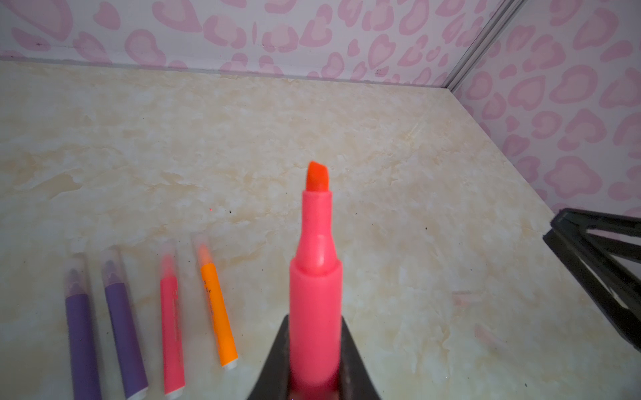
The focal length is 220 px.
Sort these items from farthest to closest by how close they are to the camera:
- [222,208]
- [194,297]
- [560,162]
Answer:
[560,162] > [222,208] > [194,297]

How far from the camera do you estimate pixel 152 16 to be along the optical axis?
0.37 meters

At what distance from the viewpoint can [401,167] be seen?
0.43 metres

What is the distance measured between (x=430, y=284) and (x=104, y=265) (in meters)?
0.40

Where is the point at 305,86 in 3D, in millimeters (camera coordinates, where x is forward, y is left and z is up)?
(488, 14, 231)

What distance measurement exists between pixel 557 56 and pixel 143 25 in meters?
0.84

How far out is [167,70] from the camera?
15.83 inches

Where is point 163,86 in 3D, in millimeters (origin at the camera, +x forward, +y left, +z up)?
(380, 252, 181)

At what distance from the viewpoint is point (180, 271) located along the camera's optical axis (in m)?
0.25

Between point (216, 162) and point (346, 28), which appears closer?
point (216, 162)

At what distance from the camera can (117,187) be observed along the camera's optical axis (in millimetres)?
275

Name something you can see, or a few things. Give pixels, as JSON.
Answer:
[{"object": "clear plastic tube cap", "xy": [167, 252]}]

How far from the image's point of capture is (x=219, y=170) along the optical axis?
32.4 cm

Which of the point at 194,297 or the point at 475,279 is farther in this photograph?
the point at 475,279

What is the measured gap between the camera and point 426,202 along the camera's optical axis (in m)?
0.40

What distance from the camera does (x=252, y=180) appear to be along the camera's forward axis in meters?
0.33

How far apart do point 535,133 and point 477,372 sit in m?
0.56

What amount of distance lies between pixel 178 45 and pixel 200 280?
0.40 m
